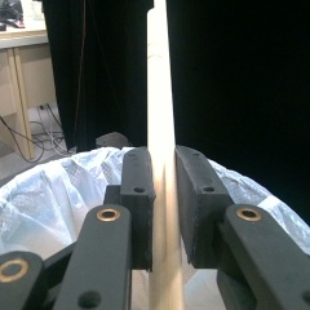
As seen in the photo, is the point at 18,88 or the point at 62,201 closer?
the point at 62,201

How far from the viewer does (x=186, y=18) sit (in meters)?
1.049

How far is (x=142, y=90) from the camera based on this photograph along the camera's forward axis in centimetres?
129.0

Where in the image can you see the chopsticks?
(161, 97)

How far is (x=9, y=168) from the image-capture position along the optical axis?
5.151 ft

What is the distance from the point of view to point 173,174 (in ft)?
0.377

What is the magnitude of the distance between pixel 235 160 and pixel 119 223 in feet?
3.753

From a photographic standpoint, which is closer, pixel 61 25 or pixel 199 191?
pixel 199 191

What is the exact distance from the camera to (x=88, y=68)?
127.7 centimetres

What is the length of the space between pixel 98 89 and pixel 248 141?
2.405 feet

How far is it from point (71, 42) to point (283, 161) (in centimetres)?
100.4

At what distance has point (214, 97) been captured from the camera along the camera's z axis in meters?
1.111

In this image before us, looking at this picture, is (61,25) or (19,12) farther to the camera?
(19,12)

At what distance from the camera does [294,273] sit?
0.054 m

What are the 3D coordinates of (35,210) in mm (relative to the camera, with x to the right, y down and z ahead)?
(-92, 42, 208)

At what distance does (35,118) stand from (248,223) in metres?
2.210

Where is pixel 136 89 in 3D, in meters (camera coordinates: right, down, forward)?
(-0.090, -0.305, 1.309)

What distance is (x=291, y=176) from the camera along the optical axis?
104.8cm
